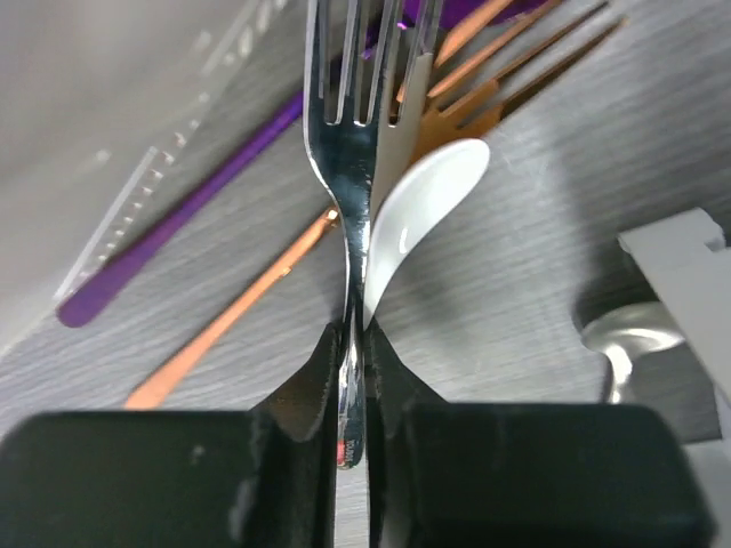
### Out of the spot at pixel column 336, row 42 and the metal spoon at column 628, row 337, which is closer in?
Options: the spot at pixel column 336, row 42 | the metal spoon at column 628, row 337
the spot at pixel column 336, row 42

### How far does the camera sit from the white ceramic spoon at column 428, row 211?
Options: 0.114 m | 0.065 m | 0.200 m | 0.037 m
0.114 m

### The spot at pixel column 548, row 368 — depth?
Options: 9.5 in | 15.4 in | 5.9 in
5.9 in

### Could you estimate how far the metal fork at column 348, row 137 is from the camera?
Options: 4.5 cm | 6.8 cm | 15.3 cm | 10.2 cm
10.2 cm

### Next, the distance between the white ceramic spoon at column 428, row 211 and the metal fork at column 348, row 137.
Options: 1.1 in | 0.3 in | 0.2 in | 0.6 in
1.1 in

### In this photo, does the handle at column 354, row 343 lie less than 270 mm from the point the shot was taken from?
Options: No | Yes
Yes

